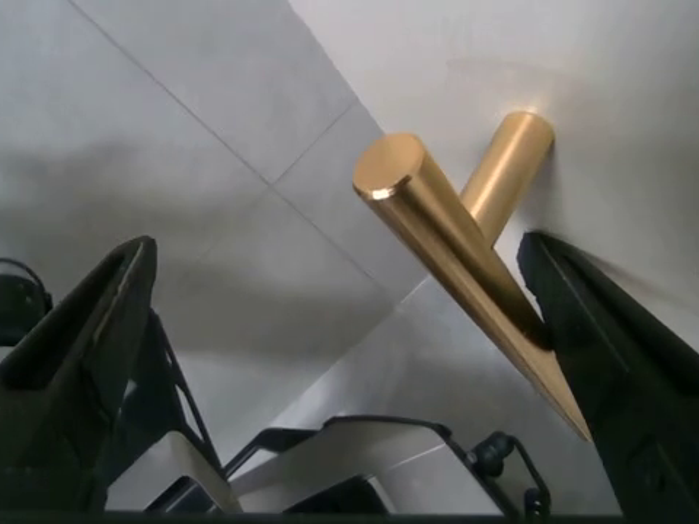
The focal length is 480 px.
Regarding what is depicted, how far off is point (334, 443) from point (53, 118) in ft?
1.759

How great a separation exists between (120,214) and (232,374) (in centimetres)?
40.8

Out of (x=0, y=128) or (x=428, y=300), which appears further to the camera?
(x=428, y=300)

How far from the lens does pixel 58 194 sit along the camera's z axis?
577mm

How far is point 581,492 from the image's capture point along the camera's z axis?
63.3cm

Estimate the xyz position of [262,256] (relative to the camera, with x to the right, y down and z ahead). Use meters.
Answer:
(-0.139, -0.008, 0.752)

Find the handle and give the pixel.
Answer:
[452, 255]

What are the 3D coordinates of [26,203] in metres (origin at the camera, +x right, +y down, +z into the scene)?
(-0.411, -0.076, 0.570)

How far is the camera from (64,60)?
0.496 meters

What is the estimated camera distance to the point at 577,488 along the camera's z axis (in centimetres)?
63.7

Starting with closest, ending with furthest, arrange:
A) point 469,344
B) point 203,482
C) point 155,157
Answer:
1. point 203,482
2. point 155,157
3. point 469,344

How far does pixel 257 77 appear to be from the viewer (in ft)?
1.908

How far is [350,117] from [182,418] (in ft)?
1.444

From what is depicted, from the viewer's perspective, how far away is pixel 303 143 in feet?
2.162

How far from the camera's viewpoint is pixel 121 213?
24.46 inches

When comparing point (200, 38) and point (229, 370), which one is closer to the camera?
point (200, 38)

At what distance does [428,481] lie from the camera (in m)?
0.544

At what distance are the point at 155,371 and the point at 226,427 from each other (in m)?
0.545
